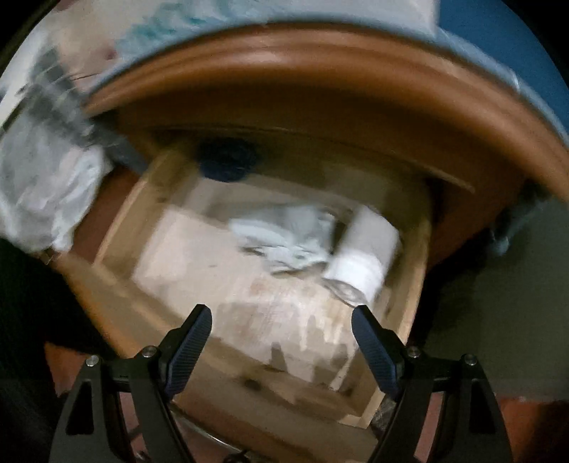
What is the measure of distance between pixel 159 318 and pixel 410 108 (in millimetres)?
259

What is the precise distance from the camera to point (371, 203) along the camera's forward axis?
0.883 ft

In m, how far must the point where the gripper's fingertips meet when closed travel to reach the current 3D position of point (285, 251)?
0.099

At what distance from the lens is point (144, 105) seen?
13.1 cm

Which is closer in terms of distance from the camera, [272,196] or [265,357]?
[265,357]

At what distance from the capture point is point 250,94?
0.102 meters

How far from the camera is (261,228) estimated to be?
0.232 metres

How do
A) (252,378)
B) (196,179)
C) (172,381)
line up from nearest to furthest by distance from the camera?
(172,381) → (252,378) → (196,179)

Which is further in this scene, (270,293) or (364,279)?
(270,293)

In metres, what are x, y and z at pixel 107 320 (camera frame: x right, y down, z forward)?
(-0.144, 0.062, 0.131)

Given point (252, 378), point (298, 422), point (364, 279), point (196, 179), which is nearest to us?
point (298, 422)

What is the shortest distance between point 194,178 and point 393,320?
34.7cm

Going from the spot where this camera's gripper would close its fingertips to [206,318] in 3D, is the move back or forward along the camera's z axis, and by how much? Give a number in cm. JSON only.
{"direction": "back", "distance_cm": 2.5}

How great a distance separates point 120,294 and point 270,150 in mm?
300

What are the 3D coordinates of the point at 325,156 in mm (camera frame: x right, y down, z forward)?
(68, -136, 308)

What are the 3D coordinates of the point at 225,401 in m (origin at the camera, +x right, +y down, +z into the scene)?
(-0.035, 0.100, 0.111)

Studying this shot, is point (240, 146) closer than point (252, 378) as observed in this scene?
No

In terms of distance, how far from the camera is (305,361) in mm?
211

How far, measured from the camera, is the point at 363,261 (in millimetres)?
198

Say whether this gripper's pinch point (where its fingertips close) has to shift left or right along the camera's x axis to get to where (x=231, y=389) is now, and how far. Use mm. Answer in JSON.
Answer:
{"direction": "left", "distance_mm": 37}

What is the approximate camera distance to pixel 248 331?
0.233 metres

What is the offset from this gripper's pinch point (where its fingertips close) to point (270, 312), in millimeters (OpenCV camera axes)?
(-13, 38, 108)

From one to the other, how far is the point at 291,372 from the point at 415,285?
154mm

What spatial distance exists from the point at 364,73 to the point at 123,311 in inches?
9.84

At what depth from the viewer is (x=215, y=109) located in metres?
0.132

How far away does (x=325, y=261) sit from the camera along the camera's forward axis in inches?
8.79

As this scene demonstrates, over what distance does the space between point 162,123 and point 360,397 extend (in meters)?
0.340
